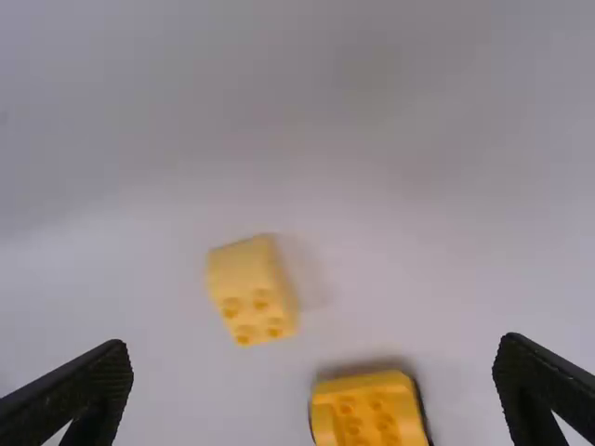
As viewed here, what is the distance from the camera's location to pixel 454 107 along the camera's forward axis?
0.143 metres

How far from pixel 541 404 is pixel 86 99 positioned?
0.193 meters

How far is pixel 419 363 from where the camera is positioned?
195 millimetres

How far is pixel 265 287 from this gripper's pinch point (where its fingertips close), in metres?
0.070

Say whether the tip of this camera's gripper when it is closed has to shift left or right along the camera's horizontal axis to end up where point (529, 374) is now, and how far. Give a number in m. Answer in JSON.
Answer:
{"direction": "right", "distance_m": 0.047}

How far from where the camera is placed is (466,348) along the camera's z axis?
0.615 feet

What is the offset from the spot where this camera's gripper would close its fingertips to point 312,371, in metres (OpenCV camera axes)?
(0.004, 0.048, 0.111)

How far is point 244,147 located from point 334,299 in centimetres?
8.7

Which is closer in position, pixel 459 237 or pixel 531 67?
pixel 531 67

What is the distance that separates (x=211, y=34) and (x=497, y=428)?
25.1 cm

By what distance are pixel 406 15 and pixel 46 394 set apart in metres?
0.153

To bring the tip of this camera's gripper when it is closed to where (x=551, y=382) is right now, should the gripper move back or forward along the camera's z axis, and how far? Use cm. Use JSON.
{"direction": "back", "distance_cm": 2.3}

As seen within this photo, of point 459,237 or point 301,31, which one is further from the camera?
point 459,237

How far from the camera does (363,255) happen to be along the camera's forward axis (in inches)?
6.83

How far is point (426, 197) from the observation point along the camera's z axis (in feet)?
0.521

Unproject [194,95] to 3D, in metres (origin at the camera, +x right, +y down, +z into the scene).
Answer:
(-0.047, -0.056, 0.154)

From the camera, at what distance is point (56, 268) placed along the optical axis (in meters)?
0.199

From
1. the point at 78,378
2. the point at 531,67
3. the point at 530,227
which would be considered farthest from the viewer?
the point at 530,227

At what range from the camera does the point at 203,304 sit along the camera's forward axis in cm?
19.6

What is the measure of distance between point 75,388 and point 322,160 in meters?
0.119

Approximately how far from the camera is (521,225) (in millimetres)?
158

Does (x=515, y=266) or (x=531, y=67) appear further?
(x=515, y=266)

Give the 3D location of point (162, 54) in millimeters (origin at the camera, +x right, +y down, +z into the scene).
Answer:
(-59, -71, 149)

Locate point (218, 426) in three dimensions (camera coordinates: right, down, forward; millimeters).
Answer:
(-57, 130, 234)

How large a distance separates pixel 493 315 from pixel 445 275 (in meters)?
0.033

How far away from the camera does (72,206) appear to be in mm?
182

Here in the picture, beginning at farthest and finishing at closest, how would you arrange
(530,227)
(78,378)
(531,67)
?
(530,227) → (531,67) → (78,378)
